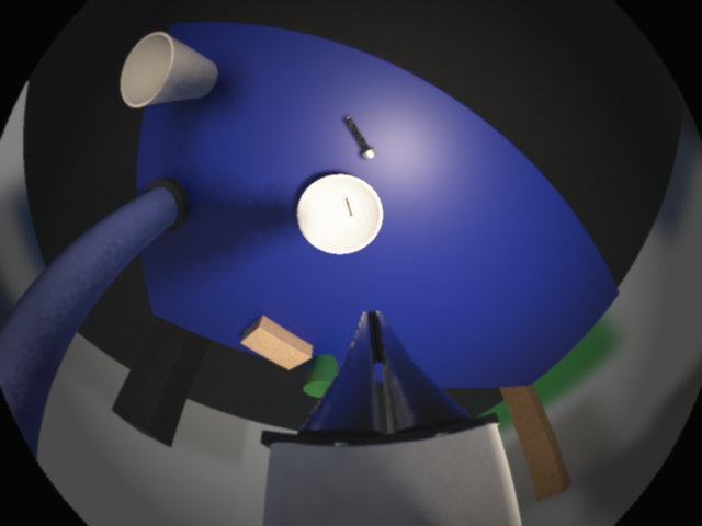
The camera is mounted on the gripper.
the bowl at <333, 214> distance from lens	31.3 centimeters.
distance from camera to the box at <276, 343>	41.9 centimeters.
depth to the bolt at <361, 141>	25.1 centimeters.
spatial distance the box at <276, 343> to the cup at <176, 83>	44.3 centimeters.
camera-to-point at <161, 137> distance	22.9 centimeters.
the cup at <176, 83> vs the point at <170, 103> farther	The point at <170, 103>.
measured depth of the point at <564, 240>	34.7 centimeters.
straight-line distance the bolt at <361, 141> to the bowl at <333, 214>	10.6 centimeters.
